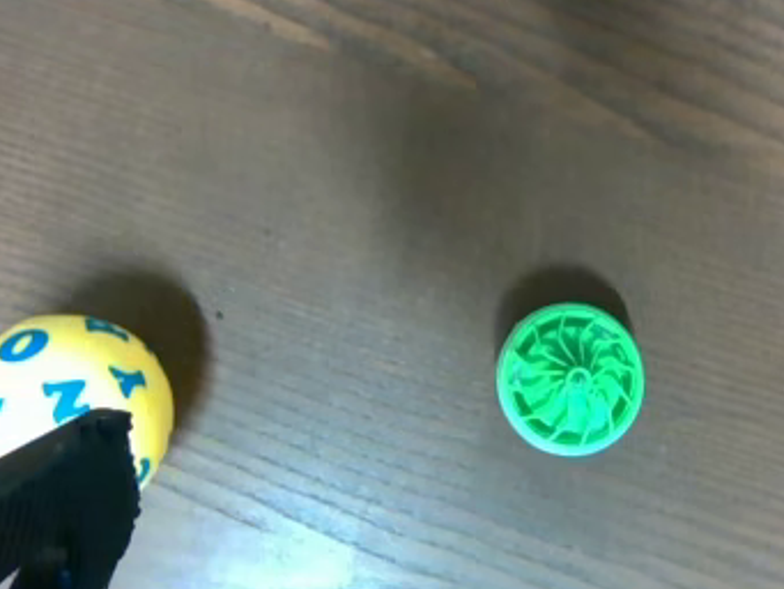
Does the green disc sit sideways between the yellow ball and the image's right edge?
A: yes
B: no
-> A
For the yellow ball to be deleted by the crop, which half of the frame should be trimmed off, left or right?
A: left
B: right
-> A
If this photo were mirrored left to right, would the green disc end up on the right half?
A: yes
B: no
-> B
